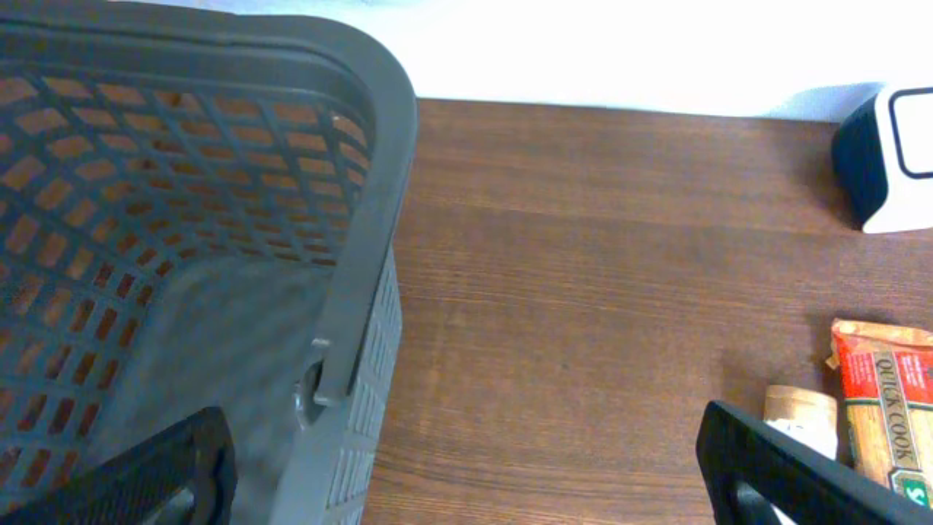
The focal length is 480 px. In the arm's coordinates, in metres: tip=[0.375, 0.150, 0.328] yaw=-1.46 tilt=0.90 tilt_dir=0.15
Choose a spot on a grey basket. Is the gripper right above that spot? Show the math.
Grey basket: pixel (134, 276)
Going straight down, the gripper lands at: (485, 476)
Offset right in the image ~ -0.308 m
Offset up in the image ~ 0.156 m
Image right, in the arm's axes = (cos(yaw), sin(yaw)) = (cos(-1.46), sin(-1.46)) = (0.111, -0.994)
Image up, in the arm's axes = (-sin(yaw), cos(yaw)) = (0.994, 0.111)
Move = offset right * image right + offset up * image up = -0.308 * (0.111, -0.994) + 0.156 * (0.994, 0.111) = (0.121, 0.323) m
New position = tip + move = (0.375, 0.150) + (0.121, 0.323) = (0.496, 0.473) m
Length of the move = sqrt(0.121**2 + 0.323**2) = 0.345 m
Lined up (within 0.02 m)? 0.345 >= 0.02, so no
